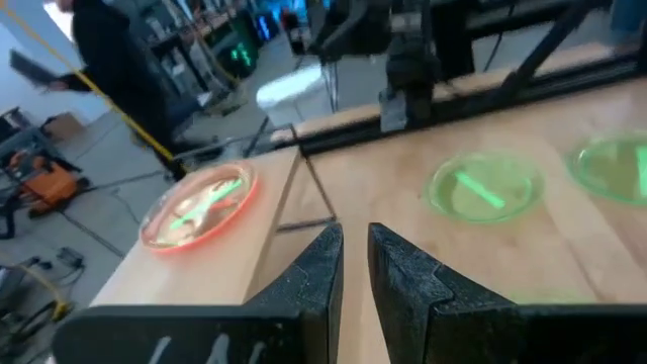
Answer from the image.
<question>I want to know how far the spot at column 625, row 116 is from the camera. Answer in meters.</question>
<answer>Roughly 0.465 m.</answer>
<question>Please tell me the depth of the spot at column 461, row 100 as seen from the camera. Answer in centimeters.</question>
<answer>Approximately 62.4 cm.</answer>
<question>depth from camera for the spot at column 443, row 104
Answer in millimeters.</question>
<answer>Looks like 633 mm.</answer>
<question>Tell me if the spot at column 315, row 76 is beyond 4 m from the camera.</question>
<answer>no</answer>
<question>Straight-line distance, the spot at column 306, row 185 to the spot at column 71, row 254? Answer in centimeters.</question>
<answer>Roughly 266.9 cm.</answer>
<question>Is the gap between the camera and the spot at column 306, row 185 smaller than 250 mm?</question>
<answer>no</answer>
